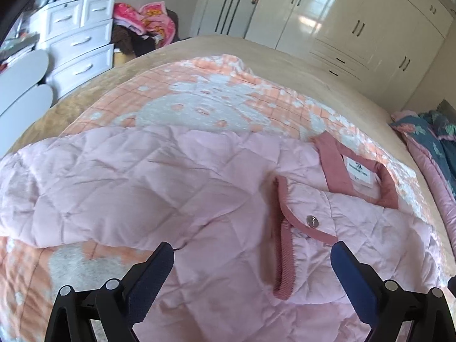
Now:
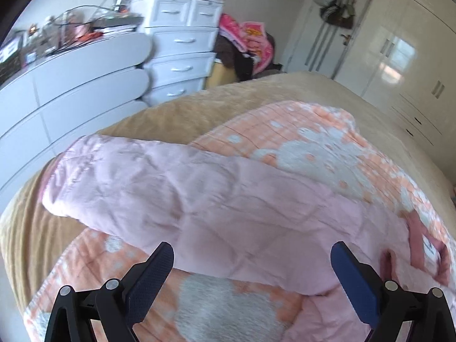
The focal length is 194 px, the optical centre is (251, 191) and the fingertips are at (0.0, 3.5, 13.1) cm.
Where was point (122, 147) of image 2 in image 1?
[7, 161]
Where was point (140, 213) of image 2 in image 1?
[11, 207]
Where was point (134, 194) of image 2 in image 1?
[9, 194]
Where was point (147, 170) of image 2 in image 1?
[18, 171]
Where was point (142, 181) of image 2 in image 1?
[15, 181]
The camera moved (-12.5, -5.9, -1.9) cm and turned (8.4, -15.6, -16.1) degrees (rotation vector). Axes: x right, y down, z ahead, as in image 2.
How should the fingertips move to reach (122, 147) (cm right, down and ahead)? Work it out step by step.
Same point in image 1: (7, 161)
Lens distortion: too large to triangulate
Depth by eye ≈ 22.2 cm
Right of the camera ≈ -18.0 cm
Down from the camera ≈ -6.1 cm
From the fingertips = (right, down, depth) − fingertips = (-18.0, -6.1, 22.2) − (0.0, 3.5, 13.1) = (-18.0, -9.6, 9.1) cm
Between the fingers? no
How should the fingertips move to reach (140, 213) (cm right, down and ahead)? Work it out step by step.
Same point in image 1: (11, 207)
Lens distortion: too large to triangulate
Depth by eye ≈ 17.3 cm
Right of the camera ≈ -11.3 cm
Down from the camera ≈ 2.2 cm
From the fingertips = (right, down, depth) − fingertips = (-11.3, 2.2, 17.3) − (0.0, 3.5, 13.1) = (-11.3, -1.3, 4.2) cm
Between the fingers? no
